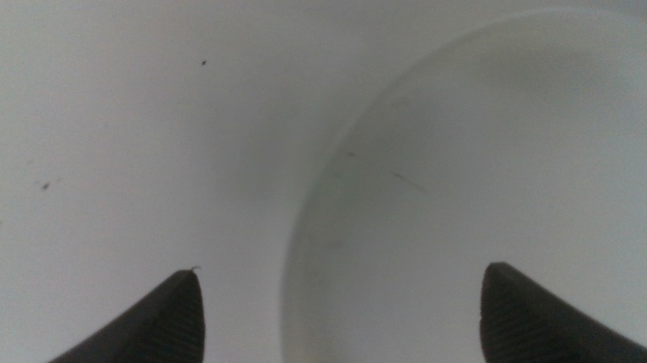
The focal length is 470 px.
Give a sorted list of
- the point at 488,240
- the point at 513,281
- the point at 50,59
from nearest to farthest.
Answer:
the point at 513,281
the point at 50,59
the point at 488,240

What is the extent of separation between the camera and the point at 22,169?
136 mm

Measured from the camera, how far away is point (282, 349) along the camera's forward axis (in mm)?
166

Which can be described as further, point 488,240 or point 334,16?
point 488,240

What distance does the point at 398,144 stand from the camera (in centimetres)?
16.1

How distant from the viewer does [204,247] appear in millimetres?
153

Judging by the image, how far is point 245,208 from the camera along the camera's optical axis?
0.153 meters

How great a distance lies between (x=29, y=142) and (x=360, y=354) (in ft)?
0.423

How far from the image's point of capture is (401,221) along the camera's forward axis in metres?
0.167

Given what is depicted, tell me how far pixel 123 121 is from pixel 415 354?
13.2 cm

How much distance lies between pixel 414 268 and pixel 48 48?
13.6cm

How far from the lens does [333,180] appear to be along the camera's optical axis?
0.518 feet

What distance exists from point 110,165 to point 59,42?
3.7 centimetres

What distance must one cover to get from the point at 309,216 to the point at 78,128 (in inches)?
2.95

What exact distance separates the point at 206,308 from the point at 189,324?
0.161 ft

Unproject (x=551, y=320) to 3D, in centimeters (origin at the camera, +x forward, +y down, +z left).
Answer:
(8.7, 2.6, -4.2)

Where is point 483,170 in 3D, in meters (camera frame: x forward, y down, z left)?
(0.171, -0.004, -0.059)

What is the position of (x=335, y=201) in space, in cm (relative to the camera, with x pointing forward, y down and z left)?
(15.9, 0.7, -0.4)

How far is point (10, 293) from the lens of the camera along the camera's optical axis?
0.463 ft

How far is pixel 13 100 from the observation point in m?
0.133

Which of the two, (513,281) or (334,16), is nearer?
(513,281)

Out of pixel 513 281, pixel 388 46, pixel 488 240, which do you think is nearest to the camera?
pixel 513 281

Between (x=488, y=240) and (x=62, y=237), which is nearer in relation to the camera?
(x=62, y=237)
